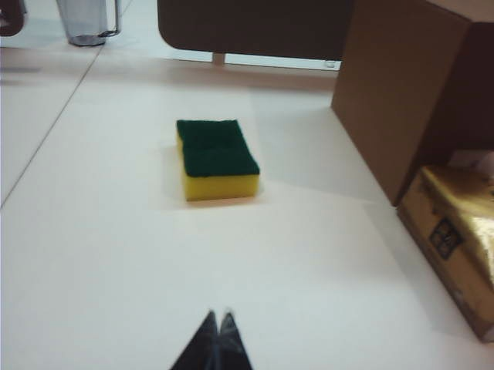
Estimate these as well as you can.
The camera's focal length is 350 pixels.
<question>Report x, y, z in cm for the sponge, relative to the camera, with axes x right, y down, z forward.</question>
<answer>(-3.1, -1.7, 32.3)</answer>
